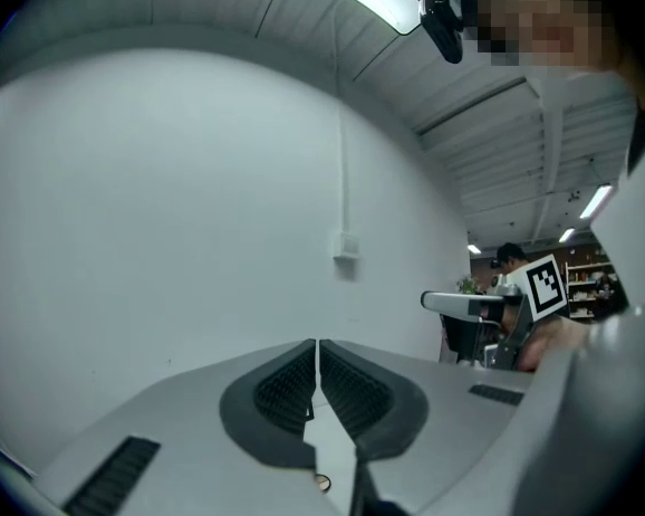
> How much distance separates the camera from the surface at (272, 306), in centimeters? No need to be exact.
46cm
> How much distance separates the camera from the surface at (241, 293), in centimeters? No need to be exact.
42cm
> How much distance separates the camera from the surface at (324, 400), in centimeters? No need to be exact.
50cm
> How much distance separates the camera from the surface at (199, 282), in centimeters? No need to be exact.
36cm
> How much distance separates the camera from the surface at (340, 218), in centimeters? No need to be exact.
63cm
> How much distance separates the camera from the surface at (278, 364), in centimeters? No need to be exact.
7cm
